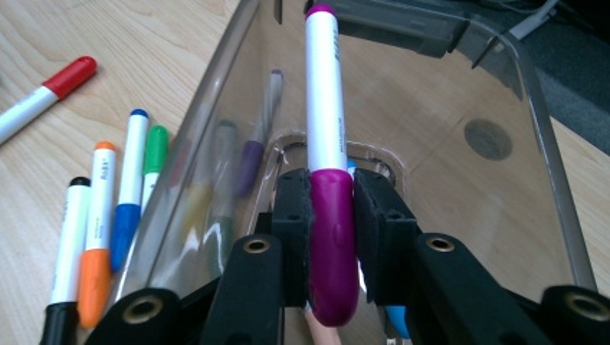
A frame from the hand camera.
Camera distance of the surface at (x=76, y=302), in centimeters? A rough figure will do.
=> 19 centimeters.
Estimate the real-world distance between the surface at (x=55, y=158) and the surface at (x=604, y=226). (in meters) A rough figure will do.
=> I get 0.47 meters.
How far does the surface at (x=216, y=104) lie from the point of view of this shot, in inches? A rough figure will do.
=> The surface at (x=216, y=104) sits about 5 inches away.
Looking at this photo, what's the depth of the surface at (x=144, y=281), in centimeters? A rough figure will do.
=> It's about 10 centimeters away.
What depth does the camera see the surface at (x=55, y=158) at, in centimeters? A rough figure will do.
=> About 25 centimeters from the camera.
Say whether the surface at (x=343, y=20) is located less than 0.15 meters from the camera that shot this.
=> nope
